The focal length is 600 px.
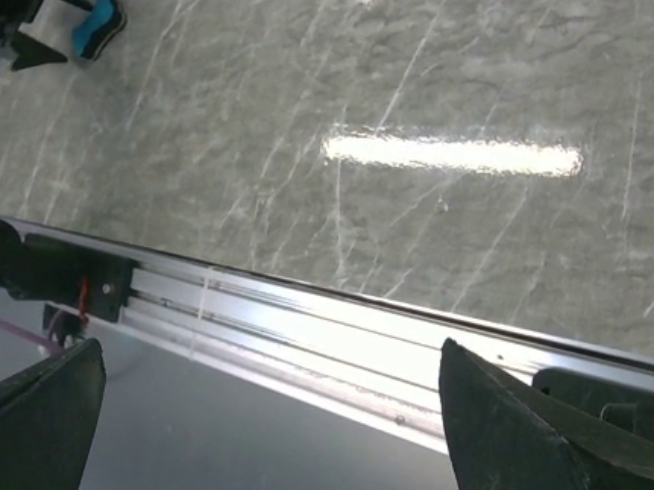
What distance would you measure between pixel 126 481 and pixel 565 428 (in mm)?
592

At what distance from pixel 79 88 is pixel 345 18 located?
363 millimetres

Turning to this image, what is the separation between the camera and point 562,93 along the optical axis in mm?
398

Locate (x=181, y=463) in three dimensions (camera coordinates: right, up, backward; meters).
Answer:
(-0.139, -0.208, -0.546)

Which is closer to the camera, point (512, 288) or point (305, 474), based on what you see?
point (512, 288)

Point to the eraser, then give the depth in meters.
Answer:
(100, 23), 0.646 meters

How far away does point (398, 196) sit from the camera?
45.5 centimetres

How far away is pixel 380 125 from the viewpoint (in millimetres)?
469

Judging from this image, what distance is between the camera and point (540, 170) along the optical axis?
400mm

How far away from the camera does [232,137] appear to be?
55.2 cm

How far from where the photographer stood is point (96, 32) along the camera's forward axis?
65.1 cm

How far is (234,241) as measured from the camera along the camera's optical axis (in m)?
0.54

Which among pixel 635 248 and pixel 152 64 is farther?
pixel 152 64

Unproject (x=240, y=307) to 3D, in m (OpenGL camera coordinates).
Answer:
(-0.078, -0.056, -0.527)

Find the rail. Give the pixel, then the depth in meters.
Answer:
[293,322], 0.494 meters

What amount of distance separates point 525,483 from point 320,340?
389mm

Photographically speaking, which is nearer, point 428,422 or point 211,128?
point 428,422

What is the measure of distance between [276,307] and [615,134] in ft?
0.92

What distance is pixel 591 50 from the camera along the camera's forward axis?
0.39m
